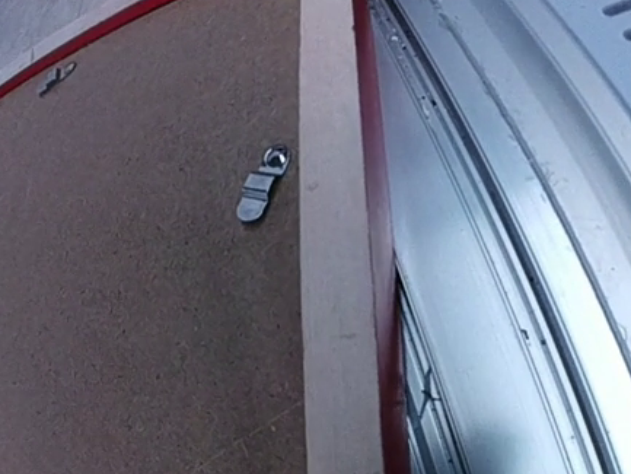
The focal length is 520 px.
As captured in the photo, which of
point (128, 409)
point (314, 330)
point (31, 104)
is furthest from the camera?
point (31, 104)

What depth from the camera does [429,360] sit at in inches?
4.34

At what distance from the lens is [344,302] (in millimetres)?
96

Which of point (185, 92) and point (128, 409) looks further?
point (185, 92)

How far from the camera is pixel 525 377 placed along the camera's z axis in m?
0.10

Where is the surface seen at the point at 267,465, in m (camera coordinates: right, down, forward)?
(-0.010, 0.047, 0.099)

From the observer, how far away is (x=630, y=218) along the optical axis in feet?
0.33

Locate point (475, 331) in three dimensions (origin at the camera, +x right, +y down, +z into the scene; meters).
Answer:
(0.035, 0.021, 0.108)

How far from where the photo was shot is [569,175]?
11.1 centimetres

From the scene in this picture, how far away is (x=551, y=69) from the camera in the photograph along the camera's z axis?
12.3 cm

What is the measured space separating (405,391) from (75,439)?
0.291ft

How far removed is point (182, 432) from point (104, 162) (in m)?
0.09

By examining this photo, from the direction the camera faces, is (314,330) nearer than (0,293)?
Yes

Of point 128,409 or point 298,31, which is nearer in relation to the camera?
point 128,409

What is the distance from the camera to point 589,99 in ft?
0.38

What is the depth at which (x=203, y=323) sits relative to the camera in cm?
11.9

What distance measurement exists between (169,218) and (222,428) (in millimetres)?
58

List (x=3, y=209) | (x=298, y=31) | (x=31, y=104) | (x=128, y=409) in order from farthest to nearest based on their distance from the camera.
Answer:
1. (x=31, y=104)
2. (x=3, y=209)
3. (x=298, y=31)
4. (x=128, y=409)

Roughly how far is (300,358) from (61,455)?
77 mm

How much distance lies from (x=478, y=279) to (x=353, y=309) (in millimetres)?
35

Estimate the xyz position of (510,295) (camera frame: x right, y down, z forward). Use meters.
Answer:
(0.043, 0.013, 0.108)

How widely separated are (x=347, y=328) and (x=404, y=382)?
0.03 metres

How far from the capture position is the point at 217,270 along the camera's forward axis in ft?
0.40
